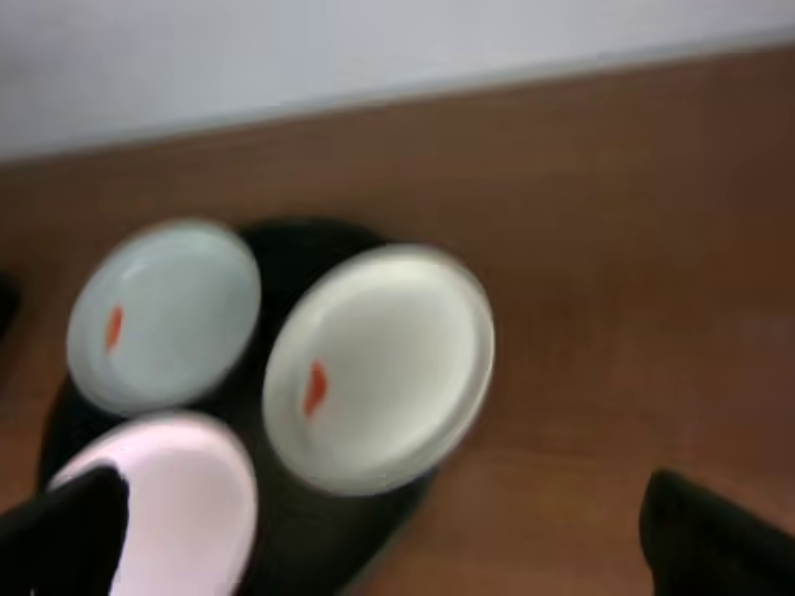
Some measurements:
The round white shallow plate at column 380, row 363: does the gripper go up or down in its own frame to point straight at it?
down
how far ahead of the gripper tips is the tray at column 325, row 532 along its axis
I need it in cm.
roughly 19.7 cm
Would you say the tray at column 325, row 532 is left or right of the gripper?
left
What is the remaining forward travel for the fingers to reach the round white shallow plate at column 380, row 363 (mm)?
roughly 291 mm
